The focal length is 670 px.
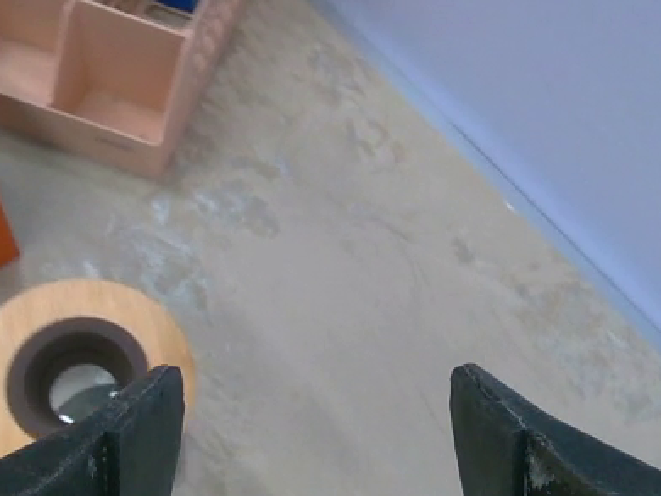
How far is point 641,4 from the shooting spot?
45.3cm

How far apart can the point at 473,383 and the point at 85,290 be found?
0.23 meters

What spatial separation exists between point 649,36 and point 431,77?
0.20 m

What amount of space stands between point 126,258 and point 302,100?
209mm

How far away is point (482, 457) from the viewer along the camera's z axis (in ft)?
0.39

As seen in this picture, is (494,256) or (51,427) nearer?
(51,427)

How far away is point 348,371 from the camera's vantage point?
46.8 centimetres

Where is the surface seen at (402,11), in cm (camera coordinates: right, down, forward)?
(6.4, -20.9, 60.9)

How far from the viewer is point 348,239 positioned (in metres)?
0.52

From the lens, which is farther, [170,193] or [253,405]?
[170,193]

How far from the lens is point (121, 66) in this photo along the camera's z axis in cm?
50.8

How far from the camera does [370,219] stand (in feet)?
1.76

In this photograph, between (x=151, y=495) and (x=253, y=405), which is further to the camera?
(x=253, y=405)

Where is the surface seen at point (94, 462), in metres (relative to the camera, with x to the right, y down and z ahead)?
(-0.033, 0.030, 0.089)

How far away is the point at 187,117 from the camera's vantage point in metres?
0.53

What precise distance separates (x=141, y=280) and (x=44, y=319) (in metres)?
0.17

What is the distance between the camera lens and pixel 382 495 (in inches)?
16.93

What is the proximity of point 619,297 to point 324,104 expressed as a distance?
296 mm

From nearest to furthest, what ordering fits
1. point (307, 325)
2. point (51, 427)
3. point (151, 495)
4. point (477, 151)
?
1. point (151, 495)
2. point (51, 427)
3. point (307, 325)
4. point (477, 151)

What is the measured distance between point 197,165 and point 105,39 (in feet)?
0.36

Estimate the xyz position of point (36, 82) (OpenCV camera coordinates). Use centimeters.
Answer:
(-21.8, -12.3, 50.0)

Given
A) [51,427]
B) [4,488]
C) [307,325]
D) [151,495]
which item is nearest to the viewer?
[4,488]

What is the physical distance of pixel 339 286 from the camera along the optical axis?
1.640ft
